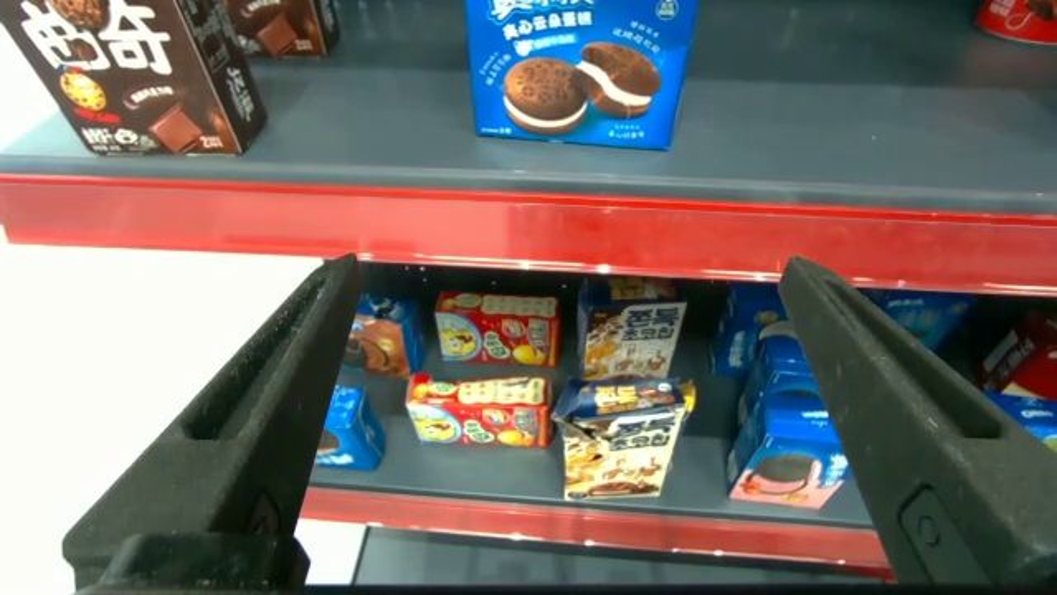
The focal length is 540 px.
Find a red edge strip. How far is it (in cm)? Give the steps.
Pixel: (948, 250)
Edges: (526, 268), (530, 192)
Size in the image = sqrt((530 - 526)^2 + (268 - 192)^2) = 76 px
Real size: about 4.0 cm
Distance from the camera = focal length * real size / size in the image = 540 * 4.0 / 76 = 28.4 cm
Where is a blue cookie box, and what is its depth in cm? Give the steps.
Pixel: (516, 27)
Edges: (471, 74), (684, 74)
Size in the image = 684 - 471 = 213 px
Real size: about 10.7 cm
Distance from the camera = focal length * real size / size in the image = 540 * 10.7 / 213 = 27.1 cm
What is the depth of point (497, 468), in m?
0.59
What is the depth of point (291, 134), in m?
0.31
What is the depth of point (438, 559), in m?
0.86
